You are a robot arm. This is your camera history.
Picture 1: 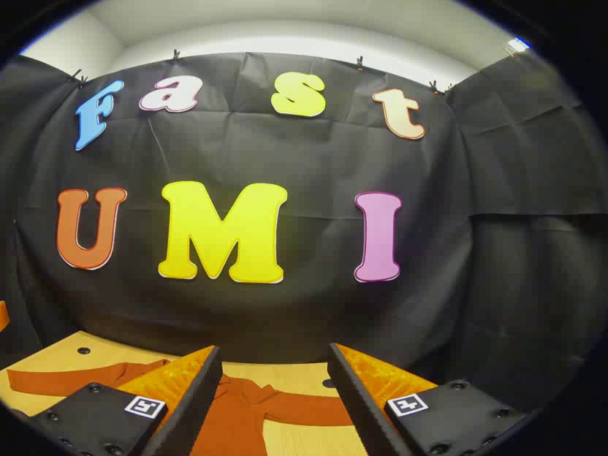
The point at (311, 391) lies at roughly 53 centimetres from the camera.
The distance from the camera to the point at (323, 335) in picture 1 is 70 centimetres.
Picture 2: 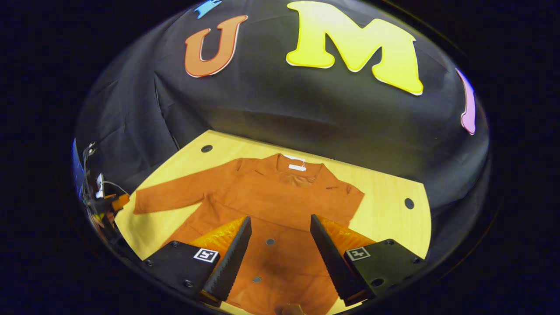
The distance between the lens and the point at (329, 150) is 49 centimetres.
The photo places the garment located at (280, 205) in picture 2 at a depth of 35 centimetres.
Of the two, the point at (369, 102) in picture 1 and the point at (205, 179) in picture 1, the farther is the point at (369, 102) in picture 1.
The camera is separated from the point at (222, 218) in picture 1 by 65 centimetres.
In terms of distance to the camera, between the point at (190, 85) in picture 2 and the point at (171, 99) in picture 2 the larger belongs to the point at (171, 99) in picture 2.
